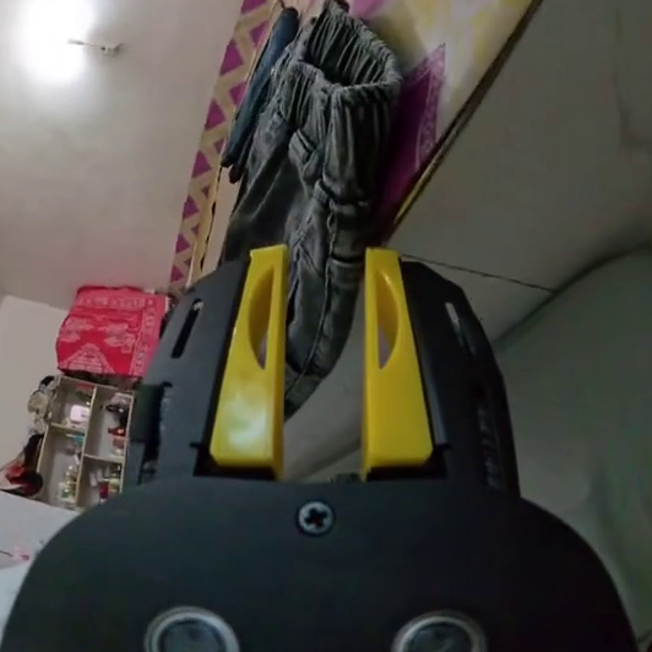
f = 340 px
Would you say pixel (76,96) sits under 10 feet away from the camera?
yes
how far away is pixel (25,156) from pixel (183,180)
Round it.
5 feet
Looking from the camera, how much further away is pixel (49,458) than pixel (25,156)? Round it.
2 feet
